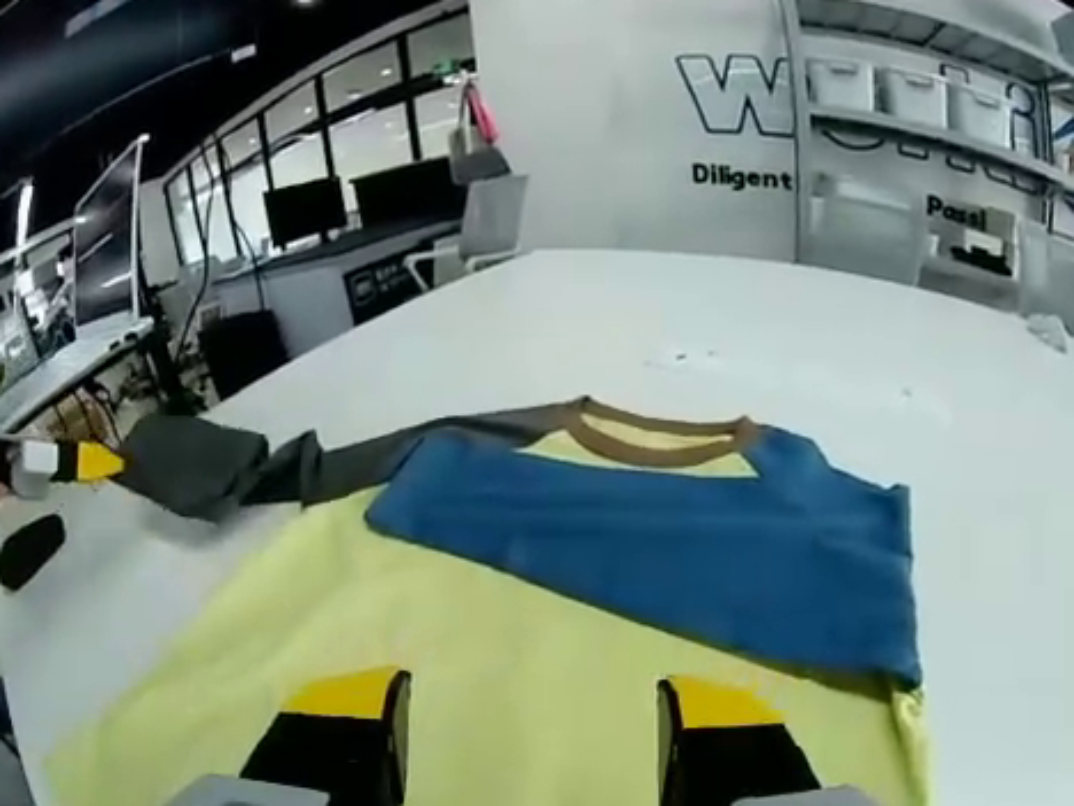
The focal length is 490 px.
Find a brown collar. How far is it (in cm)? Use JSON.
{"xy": [733, 435], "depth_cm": 30.9}
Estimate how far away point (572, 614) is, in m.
0.208
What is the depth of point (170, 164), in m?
4.135
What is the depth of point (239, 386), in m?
2.346
